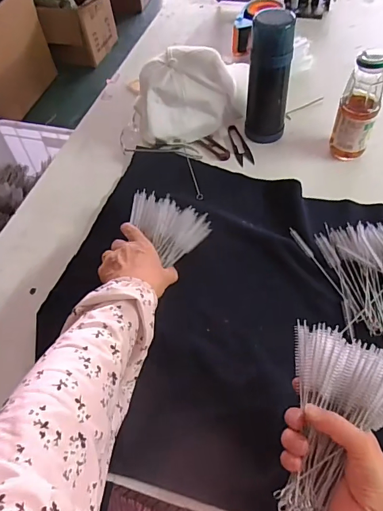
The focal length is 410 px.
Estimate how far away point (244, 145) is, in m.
0.72
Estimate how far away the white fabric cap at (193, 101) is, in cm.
71.0
